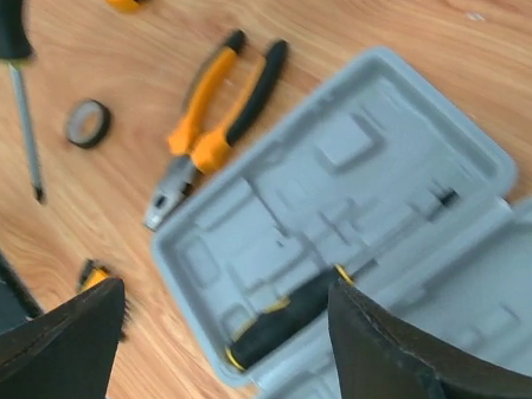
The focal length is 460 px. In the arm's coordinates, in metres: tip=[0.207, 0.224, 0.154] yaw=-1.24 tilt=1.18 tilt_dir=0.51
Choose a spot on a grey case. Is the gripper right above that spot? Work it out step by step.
Grey case: pixel (517, 283)
Going straight down, the gripper lands at: (318, 319)
Offset right in the image ≈ 0.102 m
Offset up in the image ≈ 0.016 m
Image right, in the arm's axes = (cos(yaw), sin(yaw)) = (cos(-1.24), sin(-1.24)) = (0.325, -0.946)
Image up, in the arm's axes = (-sin(yaw), cos(yaw)) = (0.946, 0.325)
Move = offset right * image right + offset up * image up = 0.102 * (0.325, -0.946) + 0.016 * (0.946, 0.325) = (0.048, -0.091) m
New position = tip + move = (0.207, 0.224) + (0.048, -0.091) = (0.255, 0.133) m
Length of the move = sqrt(0.048^2 + (-0.091)^2) = 0.103 m
Lined up (within 0.02 m)? 0.103 >= 0.02, so no
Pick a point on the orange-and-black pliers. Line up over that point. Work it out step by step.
Orange-and-black pliers: pixel (198, 153)
Going straight down, the gripper lands at: (318, 319)
Offset right in the image ≈ -0.081 m
Offset up in the image ≈ 0.118 m
Image right, in the arm's axes = (cos(yaw), sin(yaw)) = (cos(-1.24), sin(-1.24)) = (0.325, -0.946)
Image up, in the arm's axes = (-sin(yaw), cos(yaw)) = (0.946, 0.325)
Move = offset right * image right + offset up * image up = -0.081 * (0.325, -0.946) + 0.118 * (0.946, 0.325) = (0.085, 0.115) m
New position = tip + move = (0.207, 0.224) + (0.085, 0.115) = (0.292, 0.339) m
Length of the move = sqrt(0.085^2 + 0.115^2) = 0.143 m
Lined up before the move (within 0.02 m)? 0.143 >= 0.02, so no
